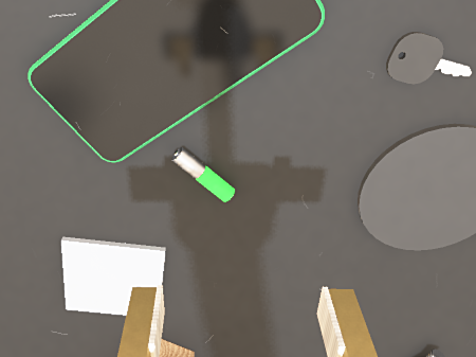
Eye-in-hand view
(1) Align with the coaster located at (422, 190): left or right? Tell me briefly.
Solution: I'm going with right.
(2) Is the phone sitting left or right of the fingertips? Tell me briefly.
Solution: I'm going with left.
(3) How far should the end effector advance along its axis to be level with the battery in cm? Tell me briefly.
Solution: About 11.5 centimetres, forward only.
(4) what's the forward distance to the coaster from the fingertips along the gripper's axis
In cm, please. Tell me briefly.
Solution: I'd say 12.1 centimetres.
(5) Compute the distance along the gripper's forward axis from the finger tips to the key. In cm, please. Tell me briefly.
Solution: About 12.2 centimetres, forward only.
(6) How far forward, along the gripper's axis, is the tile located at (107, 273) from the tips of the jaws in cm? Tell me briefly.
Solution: It's 12.1 centimetres.
